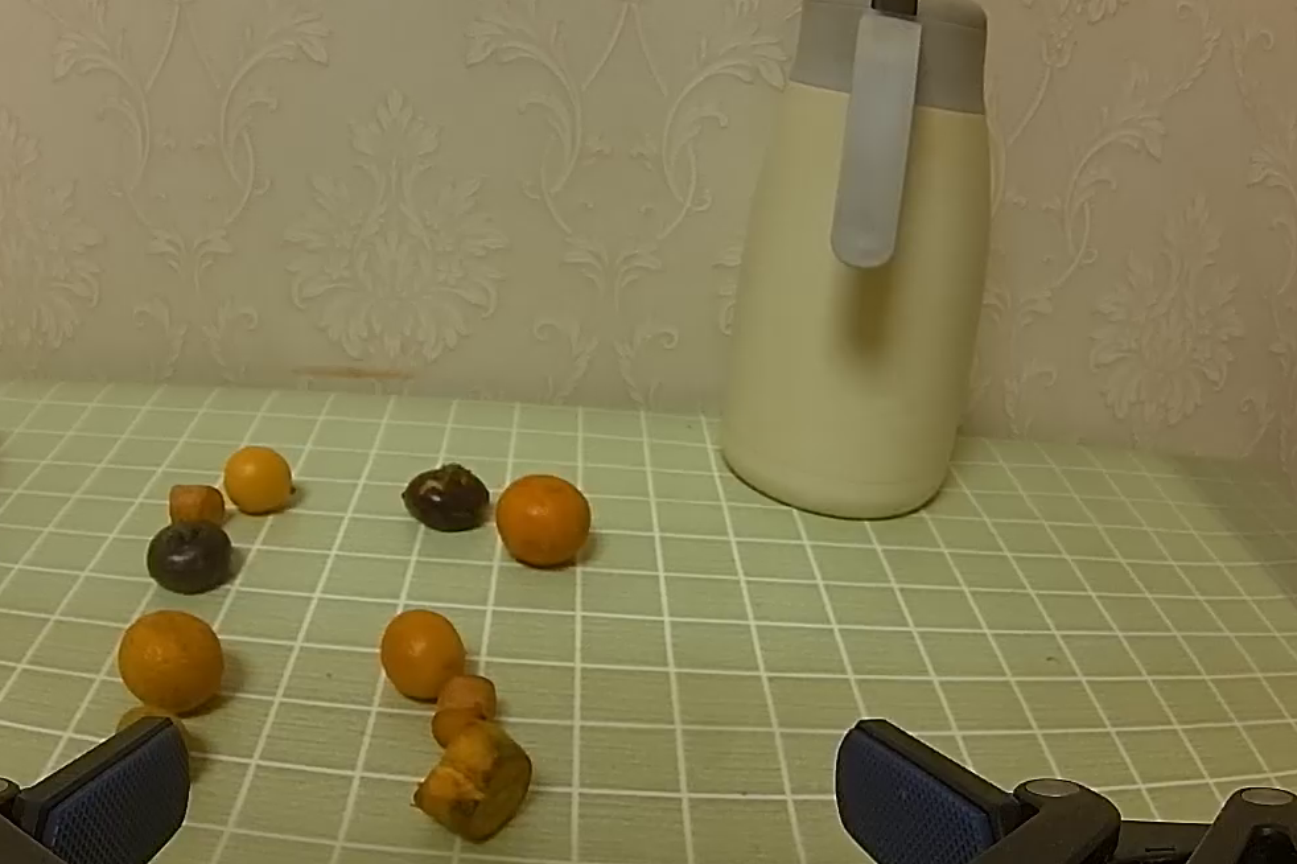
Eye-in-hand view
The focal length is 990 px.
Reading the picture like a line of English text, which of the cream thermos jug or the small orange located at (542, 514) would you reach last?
the cream thermos jug
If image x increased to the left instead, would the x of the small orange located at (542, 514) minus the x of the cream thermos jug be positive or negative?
positive
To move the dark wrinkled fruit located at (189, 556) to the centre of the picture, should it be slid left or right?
right
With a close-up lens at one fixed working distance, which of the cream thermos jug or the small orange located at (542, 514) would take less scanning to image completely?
the small orange
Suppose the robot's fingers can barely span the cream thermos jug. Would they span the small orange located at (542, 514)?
yes
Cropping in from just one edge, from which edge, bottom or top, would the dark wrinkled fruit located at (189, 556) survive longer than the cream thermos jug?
top
